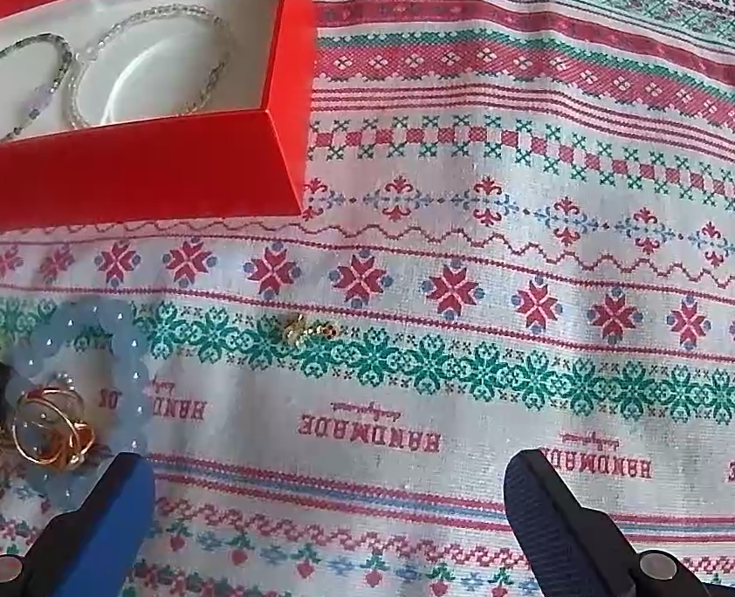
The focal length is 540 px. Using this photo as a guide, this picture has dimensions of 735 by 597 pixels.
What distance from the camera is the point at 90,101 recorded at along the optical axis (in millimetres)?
165

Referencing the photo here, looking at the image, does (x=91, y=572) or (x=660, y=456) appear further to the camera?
(x=660, y=456)

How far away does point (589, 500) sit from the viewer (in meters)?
0.144

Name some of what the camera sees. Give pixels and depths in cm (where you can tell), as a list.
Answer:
- pale blue bead bracelet (132,365)
- small gold earring (306,330): 16.6 cm
- red box (85,183): 15.7 cm
- bedspread (590,138): 18.3 cm

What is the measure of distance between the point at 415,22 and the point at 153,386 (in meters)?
0.174

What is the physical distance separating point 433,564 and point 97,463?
0.358ft

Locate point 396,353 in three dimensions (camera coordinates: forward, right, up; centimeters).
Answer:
(16.3, 0.9, -1.7)

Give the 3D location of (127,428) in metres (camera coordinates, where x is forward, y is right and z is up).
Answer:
(0.156, -0.076, -0.041)

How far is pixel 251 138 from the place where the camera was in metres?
0.139

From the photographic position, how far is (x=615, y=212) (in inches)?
6.87

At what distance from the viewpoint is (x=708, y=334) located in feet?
0.524

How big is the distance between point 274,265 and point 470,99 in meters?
0.094

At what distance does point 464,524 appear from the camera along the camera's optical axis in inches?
5.59

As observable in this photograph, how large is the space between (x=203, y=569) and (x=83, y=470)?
5.3 centimetres

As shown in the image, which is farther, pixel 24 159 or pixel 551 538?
pixel 24 159

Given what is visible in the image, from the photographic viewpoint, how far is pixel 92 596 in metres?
0.069

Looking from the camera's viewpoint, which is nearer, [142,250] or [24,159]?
[24,159]

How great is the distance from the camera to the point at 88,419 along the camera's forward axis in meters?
0.159
